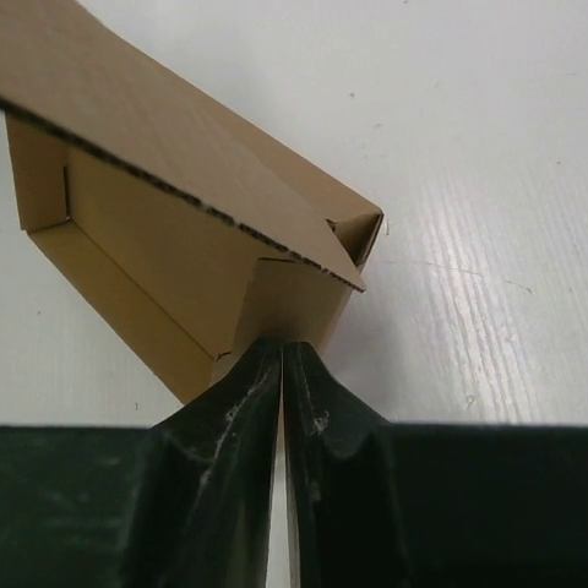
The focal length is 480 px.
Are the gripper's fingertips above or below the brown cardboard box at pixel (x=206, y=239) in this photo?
below

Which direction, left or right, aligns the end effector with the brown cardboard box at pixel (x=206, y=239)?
left

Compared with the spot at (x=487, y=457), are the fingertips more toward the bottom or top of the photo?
top

